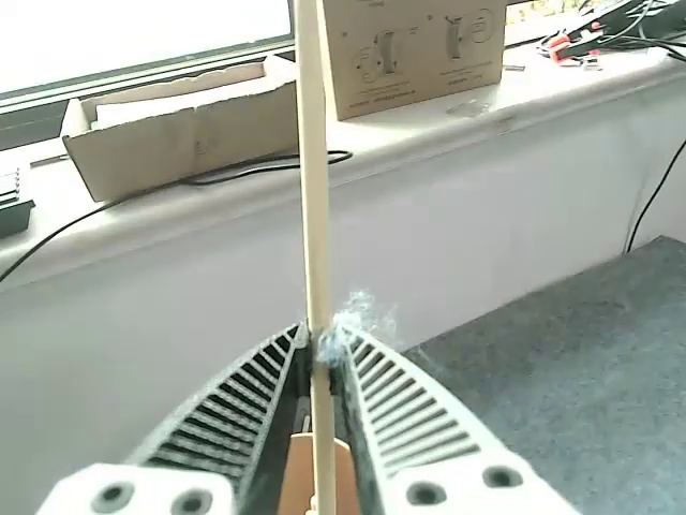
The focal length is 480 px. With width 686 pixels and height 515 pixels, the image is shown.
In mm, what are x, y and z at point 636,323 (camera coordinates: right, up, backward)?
(331, -74, -549)

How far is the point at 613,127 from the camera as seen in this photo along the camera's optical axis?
0.546 m

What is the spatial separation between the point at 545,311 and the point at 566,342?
0.055 metres

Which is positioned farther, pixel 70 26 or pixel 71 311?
pixel 70 26

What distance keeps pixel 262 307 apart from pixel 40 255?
179mm

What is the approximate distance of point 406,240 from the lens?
486mm

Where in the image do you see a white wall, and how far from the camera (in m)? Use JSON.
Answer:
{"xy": [161, 312], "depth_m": 0.402}

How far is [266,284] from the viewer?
435mm

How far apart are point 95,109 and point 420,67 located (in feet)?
0.989

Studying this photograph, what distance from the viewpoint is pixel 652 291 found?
590 mm

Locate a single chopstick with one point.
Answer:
(310, 161)

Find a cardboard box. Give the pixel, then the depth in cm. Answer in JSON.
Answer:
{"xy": [182, 117], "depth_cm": 34.7}

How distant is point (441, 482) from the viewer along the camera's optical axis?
0.246ft

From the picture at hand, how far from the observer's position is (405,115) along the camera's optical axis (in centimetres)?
45.1

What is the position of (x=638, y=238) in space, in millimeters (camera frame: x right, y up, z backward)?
(404, 26, -665)

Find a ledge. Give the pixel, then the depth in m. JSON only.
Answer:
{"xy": [429, 146], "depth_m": 0.422}

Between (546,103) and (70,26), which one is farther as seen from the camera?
(70,26)

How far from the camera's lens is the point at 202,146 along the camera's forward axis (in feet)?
1.188

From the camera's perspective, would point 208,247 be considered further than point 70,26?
No

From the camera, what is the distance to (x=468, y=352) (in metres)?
0.544

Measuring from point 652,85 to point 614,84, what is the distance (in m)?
0.075
